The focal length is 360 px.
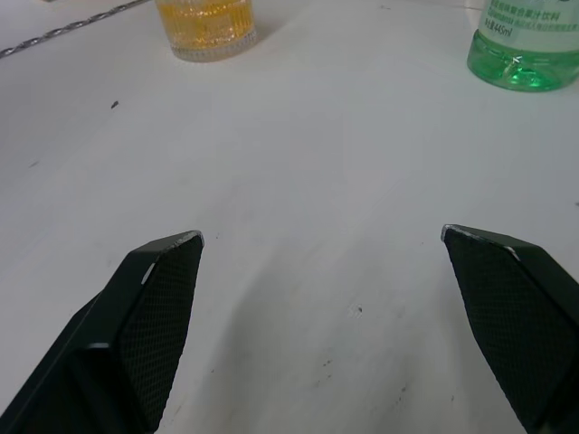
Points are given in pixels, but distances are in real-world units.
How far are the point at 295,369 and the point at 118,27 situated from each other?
32.9 centimetres

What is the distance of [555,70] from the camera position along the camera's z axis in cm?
19.0

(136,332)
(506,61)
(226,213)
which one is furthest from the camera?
(506,61)

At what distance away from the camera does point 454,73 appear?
223 millimetres

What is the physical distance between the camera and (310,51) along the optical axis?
25.7cm

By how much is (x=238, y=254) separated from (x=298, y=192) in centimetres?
4.1

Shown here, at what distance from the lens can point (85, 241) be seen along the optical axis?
0.507 ft

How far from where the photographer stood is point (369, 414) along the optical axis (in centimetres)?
10.5

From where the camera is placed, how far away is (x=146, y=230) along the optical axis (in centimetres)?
15.6

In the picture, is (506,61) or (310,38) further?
(310,38)

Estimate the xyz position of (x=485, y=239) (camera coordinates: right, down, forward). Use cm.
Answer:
(4.7, 0.6, 8.4)

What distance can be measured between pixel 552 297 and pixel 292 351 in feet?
0.258

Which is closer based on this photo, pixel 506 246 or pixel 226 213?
pixel 506 246

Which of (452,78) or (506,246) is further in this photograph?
(452,78)

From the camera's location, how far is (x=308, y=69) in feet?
0.786

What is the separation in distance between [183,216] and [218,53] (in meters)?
0.149

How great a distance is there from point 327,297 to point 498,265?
6.5cm

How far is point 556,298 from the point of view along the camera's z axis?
0.062 m

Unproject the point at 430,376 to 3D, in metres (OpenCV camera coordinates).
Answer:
(0.044, 0.051, 0.109)

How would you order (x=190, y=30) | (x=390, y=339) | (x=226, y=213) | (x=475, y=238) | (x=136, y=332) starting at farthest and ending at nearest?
(x=190, y=30)
(x=226, y=213)
(x=390, y=339)
(x=475, y=238)
(x=136, y=332)

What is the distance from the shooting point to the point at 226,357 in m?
0.118

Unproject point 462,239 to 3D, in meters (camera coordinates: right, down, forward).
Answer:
(0.047, 0.007, 0.095)
